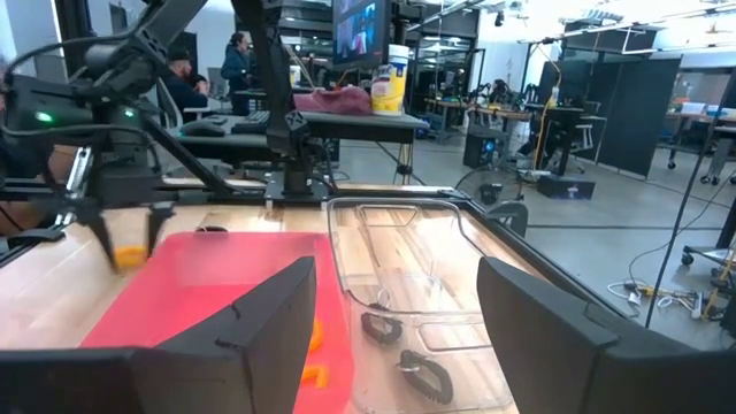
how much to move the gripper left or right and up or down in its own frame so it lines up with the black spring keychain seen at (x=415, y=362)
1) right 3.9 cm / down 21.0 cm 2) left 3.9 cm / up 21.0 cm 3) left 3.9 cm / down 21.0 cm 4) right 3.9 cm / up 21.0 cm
1
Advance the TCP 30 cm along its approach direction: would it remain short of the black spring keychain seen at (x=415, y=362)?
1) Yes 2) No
2
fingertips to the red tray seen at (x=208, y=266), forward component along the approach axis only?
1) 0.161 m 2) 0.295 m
2
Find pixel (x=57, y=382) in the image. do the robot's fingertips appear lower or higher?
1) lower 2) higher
2
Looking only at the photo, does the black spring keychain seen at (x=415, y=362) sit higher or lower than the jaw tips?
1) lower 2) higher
1
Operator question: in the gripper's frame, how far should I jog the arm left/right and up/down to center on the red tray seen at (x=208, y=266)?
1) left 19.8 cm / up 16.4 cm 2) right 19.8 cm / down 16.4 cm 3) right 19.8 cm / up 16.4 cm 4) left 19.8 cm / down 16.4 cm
4
